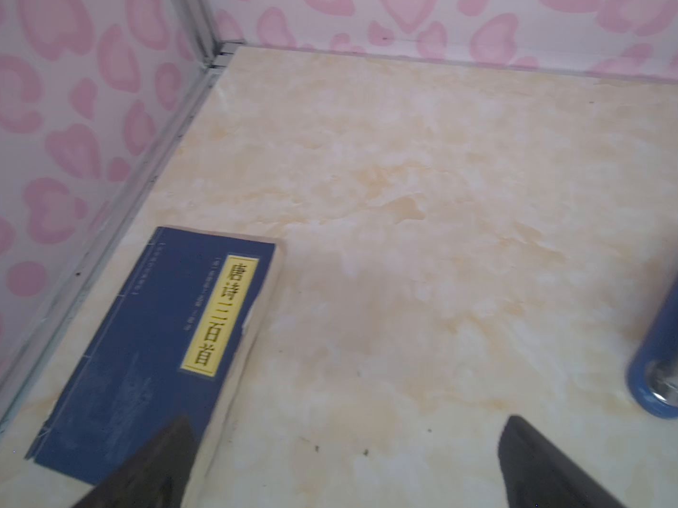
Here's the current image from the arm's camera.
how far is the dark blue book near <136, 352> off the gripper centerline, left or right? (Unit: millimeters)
In the left-right direction, the dark blue book near <136, 352> is displaced from the claw by 158 millimeters to the left.

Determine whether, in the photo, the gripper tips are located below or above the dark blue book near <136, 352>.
In the photo, the gripper tips are below the dark blue book near <136, 352>.

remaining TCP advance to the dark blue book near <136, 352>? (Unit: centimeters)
Looking down the gripper's axis, the fingertips are behind the dark blue book near <136, 352> by 12.9 centimeters.

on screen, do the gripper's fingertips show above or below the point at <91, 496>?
In the camera image, the gripper's fingertips are above the point at <91, 496>.

